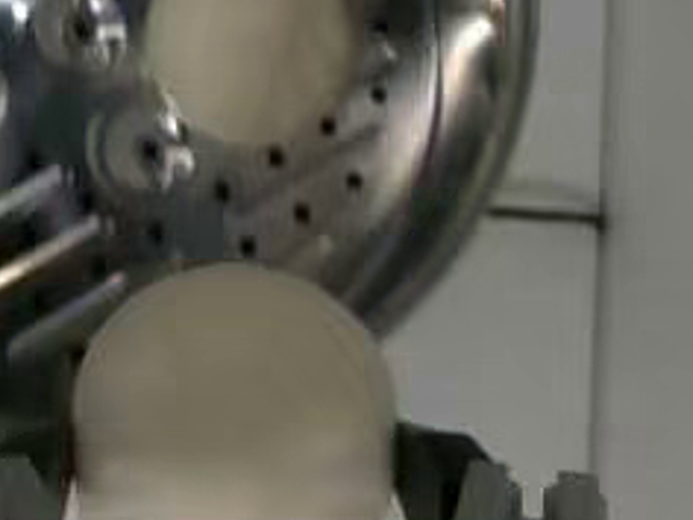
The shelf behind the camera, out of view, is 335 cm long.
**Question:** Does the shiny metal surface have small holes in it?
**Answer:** Yes, it has a number of small dark holes.

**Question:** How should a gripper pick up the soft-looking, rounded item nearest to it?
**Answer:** Close the jaws gently around its sides so it isn't squashed.

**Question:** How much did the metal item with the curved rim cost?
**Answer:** Can't tell from the photo.

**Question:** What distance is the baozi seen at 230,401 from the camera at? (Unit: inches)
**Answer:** 8.7 inches.

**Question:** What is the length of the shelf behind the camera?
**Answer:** The shelf is 335 cm long.

